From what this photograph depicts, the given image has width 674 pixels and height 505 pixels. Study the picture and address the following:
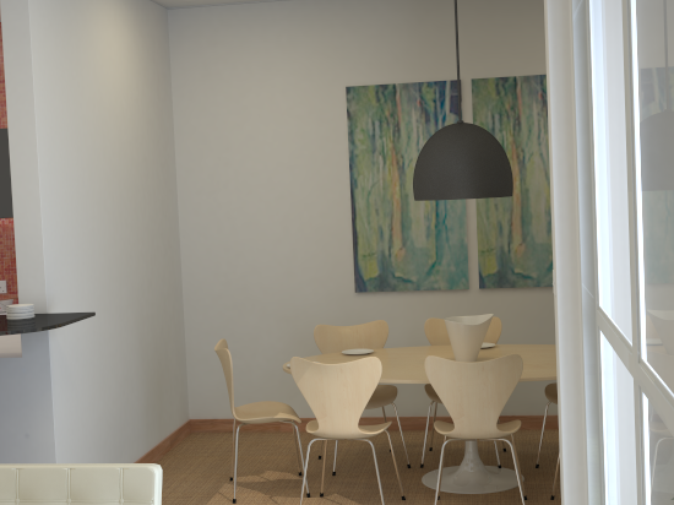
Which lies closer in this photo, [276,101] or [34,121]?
[34,121]

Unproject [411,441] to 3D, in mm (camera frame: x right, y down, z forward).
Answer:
(520, 1331, 7645)

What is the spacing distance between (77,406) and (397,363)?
190cm

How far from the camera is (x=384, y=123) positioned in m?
7.85

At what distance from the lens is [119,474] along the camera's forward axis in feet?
11.7

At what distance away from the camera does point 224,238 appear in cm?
810

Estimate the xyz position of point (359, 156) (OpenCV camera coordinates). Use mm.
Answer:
(164, -700, 7893)

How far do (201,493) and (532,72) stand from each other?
369 cm

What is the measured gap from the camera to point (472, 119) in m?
7.78

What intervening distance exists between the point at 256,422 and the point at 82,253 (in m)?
1.41

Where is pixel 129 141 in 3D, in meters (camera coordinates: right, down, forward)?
(-1.36, -0.73, 7.10)

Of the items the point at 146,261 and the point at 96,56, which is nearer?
the point at 96,56

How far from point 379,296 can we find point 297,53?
73.9 inches

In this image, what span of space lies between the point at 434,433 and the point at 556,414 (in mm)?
888

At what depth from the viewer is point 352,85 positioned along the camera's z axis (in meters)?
7.89

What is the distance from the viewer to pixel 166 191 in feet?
25.8

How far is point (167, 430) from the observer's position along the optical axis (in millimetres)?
7683

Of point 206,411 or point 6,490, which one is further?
point 206,411

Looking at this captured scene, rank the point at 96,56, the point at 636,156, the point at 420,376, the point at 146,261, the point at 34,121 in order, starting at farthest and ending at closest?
the point at 146,261
the point at 96,56
the point at 420,376
the point at 34,121
the point at 636,156

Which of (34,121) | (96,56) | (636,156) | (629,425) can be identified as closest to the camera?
(636,156)

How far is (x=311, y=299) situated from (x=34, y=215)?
9.16ft

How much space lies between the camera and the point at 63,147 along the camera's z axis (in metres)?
6.00

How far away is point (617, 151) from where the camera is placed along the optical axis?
361 centimetres
